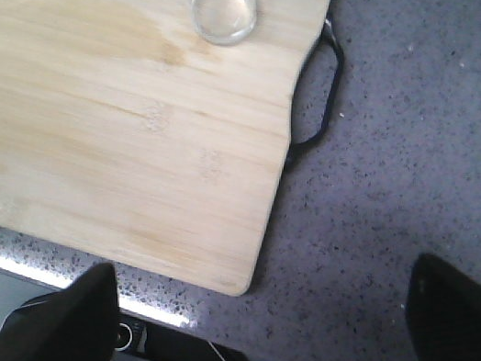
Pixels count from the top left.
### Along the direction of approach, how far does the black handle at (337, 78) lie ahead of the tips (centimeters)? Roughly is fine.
Roughly 21 cm.

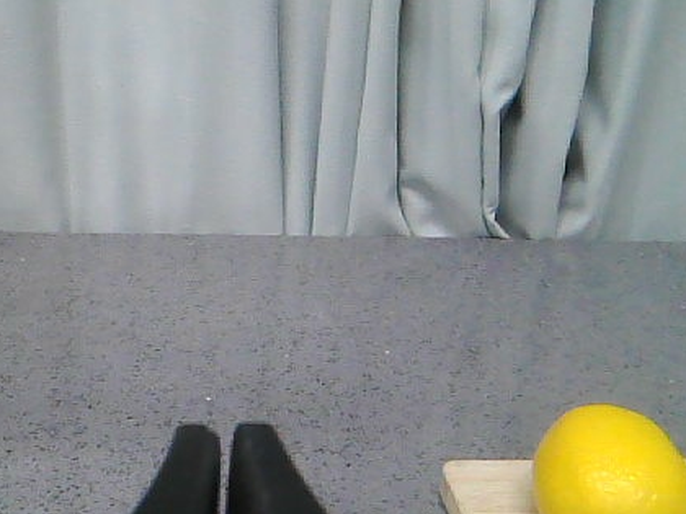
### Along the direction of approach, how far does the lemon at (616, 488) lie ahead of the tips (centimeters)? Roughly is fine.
Roughly 19 cm.

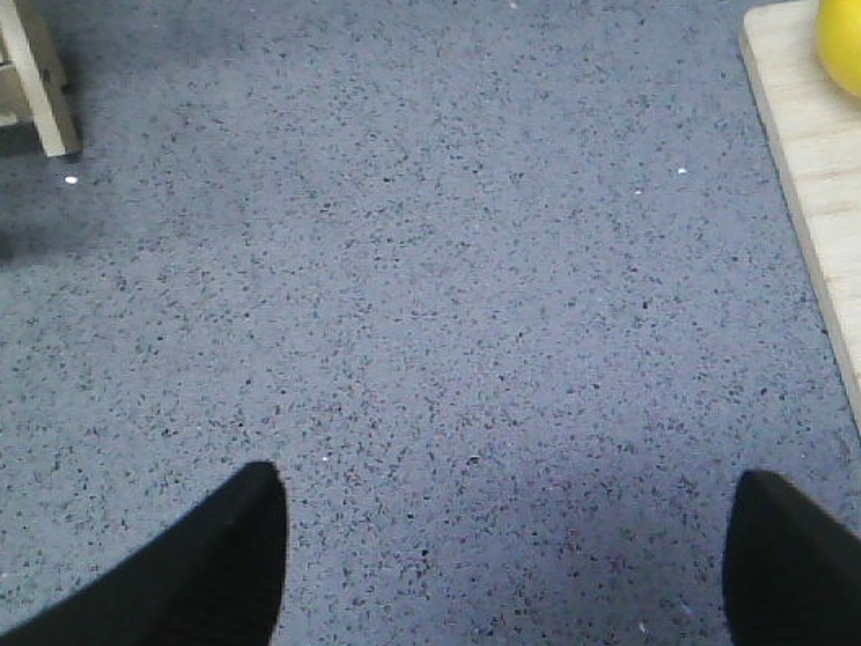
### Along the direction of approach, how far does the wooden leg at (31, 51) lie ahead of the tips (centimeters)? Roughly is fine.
Roughly 31 cm.

